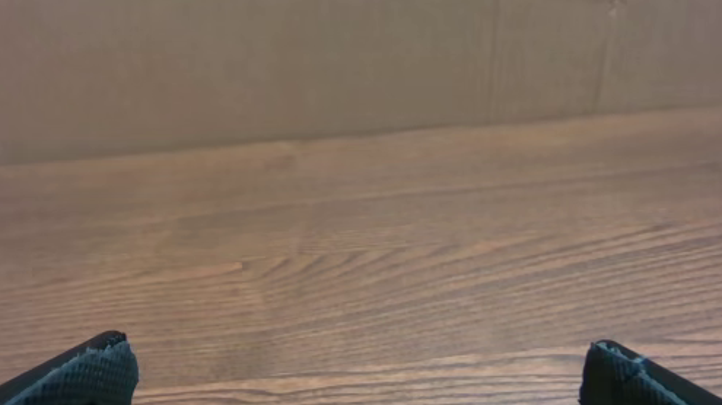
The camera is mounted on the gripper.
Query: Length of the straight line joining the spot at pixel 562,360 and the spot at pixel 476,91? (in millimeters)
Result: I'd say 388 mm.
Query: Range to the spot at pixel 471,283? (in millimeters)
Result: It's roughly 360 mm from the lens.
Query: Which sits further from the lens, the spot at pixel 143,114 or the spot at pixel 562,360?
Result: The farther one is the spot at pixel 143,114.
